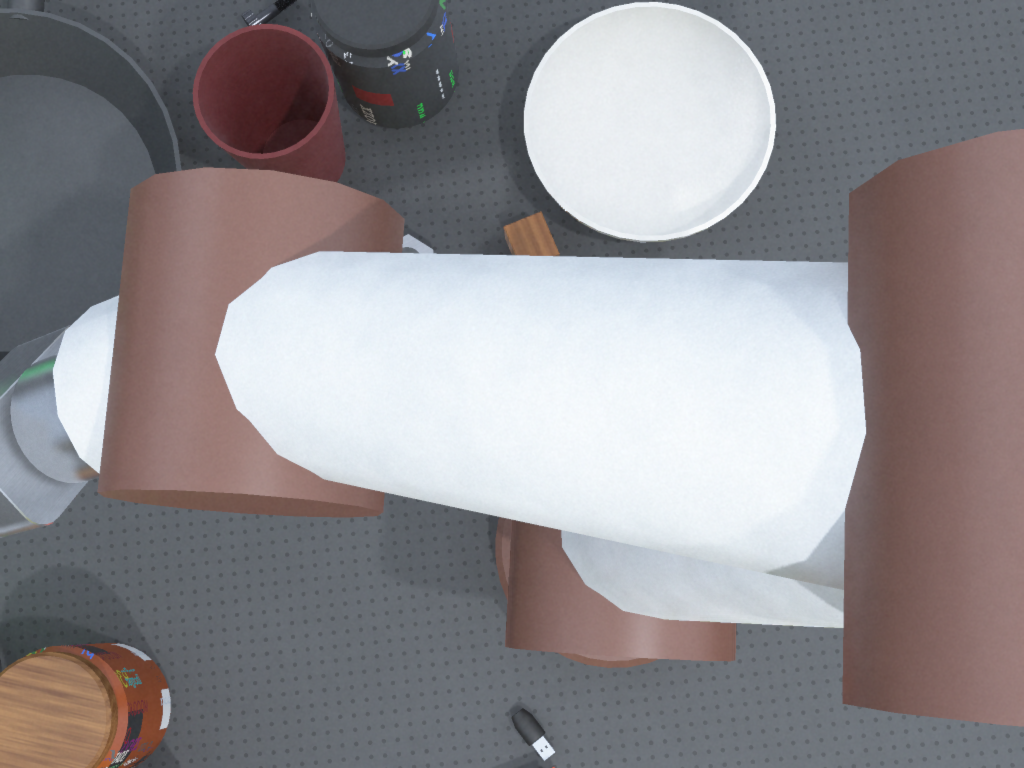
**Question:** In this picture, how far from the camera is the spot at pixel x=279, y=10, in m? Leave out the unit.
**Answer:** 0.863

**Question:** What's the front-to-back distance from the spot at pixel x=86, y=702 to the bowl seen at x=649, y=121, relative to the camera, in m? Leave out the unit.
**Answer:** 0.148

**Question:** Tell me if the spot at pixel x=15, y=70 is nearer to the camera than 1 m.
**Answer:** yes

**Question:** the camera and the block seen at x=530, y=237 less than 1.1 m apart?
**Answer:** yes

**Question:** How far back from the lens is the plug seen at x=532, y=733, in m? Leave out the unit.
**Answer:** 0.776

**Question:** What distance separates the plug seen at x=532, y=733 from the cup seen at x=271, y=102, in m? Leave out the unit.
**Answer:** 0.417

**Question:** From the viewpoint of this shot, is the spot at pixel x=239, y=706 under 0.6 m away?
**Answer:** no

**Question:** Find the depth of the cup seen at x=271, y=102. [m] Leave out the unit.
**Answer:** 0.829

